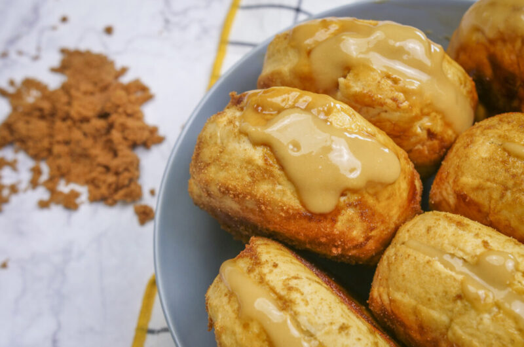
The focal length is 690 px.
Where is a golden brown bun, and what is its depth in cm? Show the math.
Pixel: (277, 199)
Opposite edges: (190, 164), (409, 219)
Size in pixels = sqrt((409 - 190)^2 + (219 - 164)^2) = 226 px
Actual size: about 8.0 cm
Distance from the camera = focal length * actual size / size in pixels = 690 * 8.0 / 226 = 24.4 cm
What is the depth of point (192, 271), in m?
0.284
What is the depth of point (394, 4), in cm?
30.5
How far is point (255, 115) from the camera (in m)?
0.244
